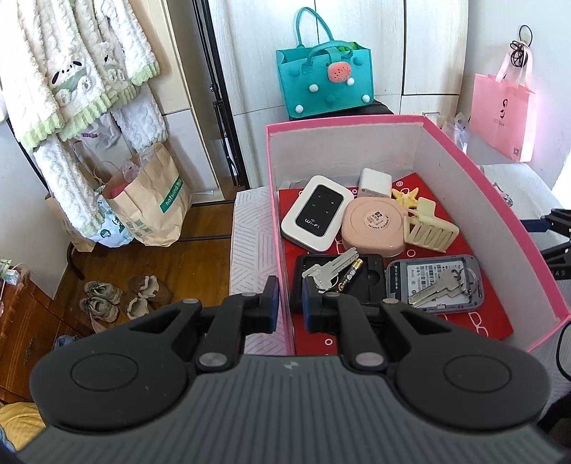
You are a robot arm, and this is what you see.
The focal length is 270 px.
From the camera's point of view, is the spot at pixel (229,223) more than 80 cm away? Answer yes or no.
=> yes
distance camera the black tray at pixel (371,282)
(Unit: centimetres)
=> roughly 23.8 cm
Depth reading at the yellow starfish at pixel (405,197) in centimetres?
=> roughly 30.3 cm
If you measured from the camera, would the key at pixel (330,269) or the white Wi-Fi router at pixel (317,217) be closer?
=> the key
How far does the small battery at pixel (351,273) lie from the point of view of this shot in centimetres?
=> roughly 24.4 cm
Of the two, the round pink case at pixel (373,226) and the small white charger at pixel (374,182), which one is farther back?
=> the small white charger
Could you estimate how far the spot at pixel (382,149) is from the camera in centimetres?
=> roughly 31.9 cm
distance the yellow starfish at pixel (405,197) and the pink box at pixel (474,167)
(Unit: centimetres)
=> roughly 10.1 cm
